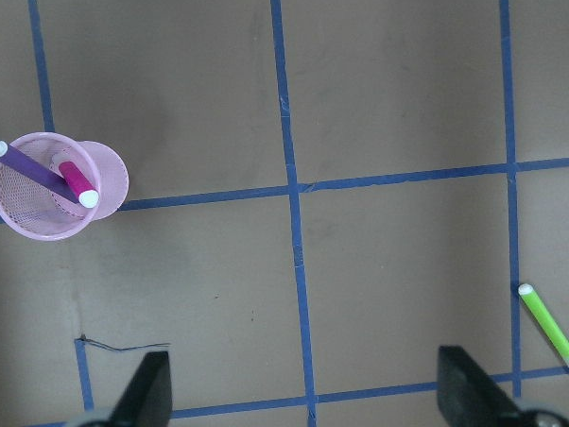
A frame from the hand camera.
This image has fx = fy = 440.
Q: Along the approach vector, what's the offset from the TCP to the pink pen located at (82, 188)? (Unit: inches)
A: Roughly 8 inches
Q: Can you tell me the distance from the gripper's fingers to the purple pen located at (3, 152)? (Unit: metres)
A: Roughly 0.28 metres
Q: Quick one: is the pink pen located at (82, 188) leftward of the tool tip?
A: Yes
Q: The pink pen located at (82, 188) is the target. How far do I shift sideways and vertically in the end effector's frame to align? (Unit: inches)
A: 7 inches left, 2 inches up
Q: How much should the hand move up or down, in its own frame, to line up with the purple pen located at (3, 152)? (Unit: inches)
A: 3 inches up
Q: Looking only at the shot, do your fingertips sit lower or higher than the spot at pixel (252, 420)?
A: Higher
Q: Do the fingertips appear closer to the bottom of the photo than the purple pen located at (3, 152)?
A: Yes
